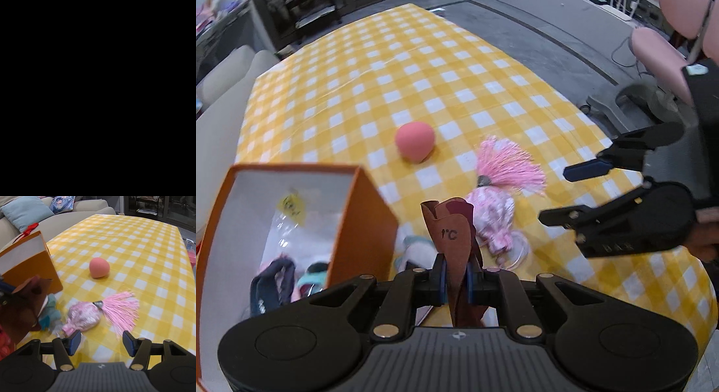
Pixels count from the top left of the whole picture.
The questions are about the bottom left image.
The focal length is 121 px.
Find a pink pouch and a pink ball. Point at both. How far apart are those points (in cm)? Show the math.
Pink pouch: pixel (84, 315), depth ≈ 21.0 cm
Pink ball: pixel (99, 267), depth ≈ 28.0 cm
Difference across the image ≈ 11.0 cm
Depth difference = 28.0 − 21.0 = 7.0 cm
Total distance = √(difference across the image² + depth difference²) = √(11.0² + 7.0²) = 13.0 cm
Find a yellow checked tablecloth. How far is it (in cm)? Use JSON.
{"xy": [152, 260], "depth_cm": 33.6}
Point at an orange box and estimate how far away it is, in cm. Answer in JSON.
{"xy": [28, 260], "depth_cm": 19.1}
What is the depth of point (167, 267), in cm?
31.6
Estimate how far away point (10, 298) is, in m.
0.12
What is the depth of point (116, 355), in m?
0.19
